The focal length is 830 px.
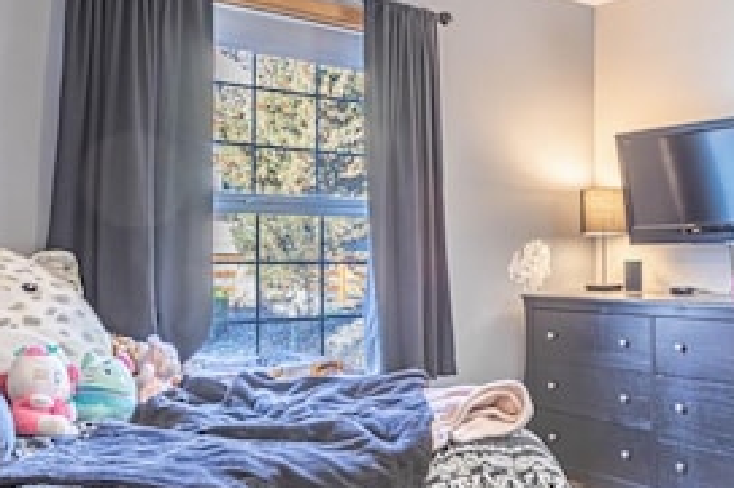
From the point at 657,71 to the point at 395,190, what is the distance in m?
1.47

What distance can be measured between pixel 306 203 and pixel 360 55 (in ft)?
2.25

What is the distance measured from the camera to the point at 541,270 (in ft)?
13.0

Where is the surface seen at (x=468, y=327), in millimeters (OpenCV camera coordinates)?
(483, 392, 3878)

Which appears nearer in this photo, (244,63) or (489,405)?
(489,405)

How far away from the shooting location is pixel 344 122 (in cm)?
369

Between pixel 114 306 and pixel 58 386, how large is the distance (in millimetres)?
560

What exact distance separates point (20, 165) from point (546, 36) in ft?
7.97

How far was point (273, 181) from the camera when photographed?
3.54 meters

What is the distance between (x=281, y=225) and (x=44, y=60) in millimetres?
1014

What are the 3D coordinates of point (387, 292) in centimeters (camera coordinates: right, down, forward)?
(10, 21, 356)

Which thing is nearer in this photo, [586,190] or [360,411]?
[360,411]

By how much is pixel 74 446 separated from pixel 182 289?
0.99 m

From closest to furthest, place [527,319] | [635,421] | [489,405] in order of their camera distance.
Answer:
[489,405]
[635,421]
[527,319]

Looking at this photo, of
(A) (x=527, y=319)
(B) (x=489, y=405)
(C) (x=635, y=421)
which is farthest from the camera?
(A) (x=527, y=319)

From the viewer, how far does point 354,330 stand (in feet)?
12.1

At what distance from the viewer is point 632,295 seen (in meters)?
3.66

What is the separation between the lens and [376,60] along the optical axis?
3.60 meters

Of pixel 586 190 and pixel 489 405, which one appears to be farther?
pixel 586 190

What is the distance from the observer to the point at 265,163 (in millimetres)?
3533

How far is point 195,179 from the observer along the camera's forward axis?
126 inches

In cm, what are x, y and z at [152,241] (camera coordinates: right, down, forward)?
(-70, -1, 308)

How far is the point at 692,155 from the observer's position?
11.3ft
